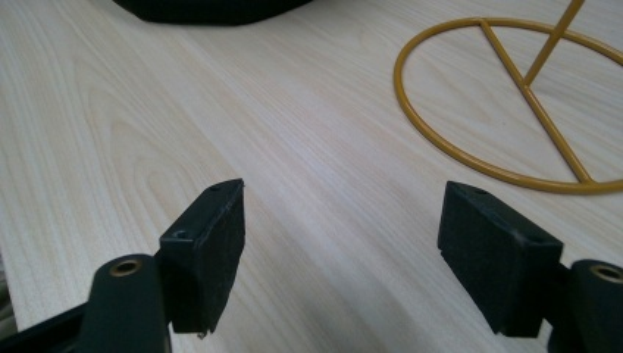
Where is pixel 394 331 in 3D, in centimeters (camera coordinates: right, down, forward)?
(3.2, 5.9, 12.0)

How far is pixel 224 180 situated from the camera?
0.537 feet

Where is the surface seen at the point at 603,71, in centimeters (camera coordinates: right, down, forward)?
(19.2, -6.9, 20.9)

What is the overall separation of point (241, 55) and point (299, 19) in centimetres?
6.3

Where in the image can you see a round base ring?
(506, 103)

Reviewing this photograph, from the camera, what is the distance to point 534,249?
0.211 ft

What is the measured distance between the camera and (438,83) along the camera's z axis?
0.206 m

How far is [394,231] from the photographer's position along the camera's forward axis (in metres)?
0.145

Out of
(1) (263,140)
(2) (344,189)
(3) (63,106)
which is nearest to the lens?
(2) (344,189)

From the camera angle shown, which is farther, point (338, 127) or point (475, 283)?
point (338, 127)

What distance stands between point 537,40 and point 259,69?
20.2cm

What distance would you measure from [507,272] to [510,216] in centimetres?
1.4

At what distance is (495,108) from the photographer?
7.53 inches

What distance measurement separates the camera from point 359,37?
240 mm

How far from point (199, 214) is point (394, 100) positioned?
0.506 feet

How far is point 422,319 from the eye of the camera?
12.2 cm

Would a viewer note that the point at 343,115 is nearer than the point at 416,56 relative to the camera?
Yes

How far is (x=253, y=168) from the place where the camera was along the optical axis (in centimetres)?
16.8
